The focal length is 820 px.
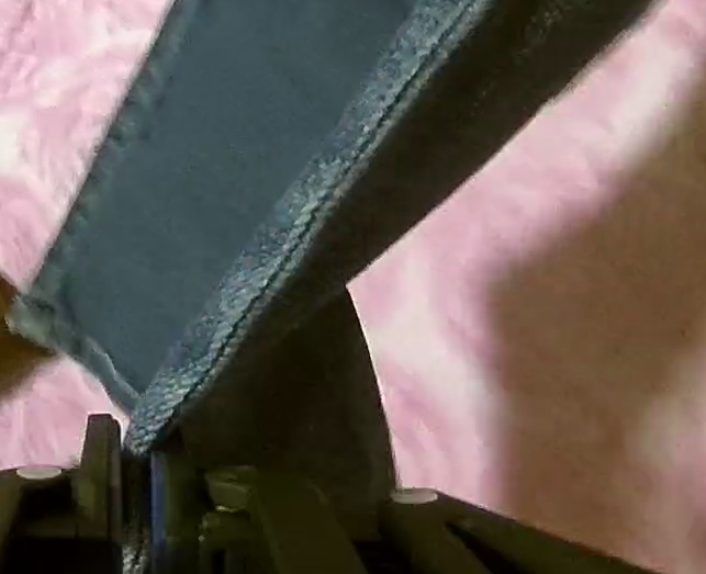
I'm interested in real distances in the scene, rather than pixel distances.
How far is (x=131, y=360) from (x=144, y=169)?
0.119 m

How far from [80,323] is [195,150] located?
0.138m

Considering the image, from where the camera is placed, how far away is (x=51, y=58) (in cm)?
53.5

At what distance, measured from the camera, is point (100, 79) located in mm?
513

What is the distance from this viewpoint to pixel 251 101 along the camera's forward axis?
1.502ft

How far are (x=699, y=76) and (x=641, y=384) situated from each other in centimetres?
14.1

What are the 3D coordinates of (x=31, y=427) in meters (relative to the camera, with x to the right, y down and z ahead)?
(-0.222, 0.101, 0.539)

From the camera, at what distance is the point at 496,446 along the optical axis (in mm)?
393

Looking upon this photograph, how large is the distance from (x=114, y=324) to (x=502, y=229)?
24.9 centimetres

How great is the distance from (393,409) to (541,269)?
0.104 m

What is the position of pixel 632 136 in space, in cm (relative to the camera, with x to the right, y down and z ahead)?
(13.3, -6.7, 36.5)

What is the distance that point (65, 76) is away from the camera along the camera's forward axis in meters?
0.527

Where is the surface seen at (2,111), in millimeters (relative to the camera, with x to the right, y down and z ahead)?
(-255, -132, 558)

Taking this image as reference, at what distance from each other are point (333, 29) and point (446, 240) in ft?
0.432

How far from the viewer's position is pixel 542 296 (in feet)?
1.264

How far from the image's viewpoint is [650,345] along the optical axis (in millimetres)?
360

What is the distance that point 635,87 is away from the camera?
36.5 cm

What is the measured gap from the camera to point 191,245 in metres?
0.475
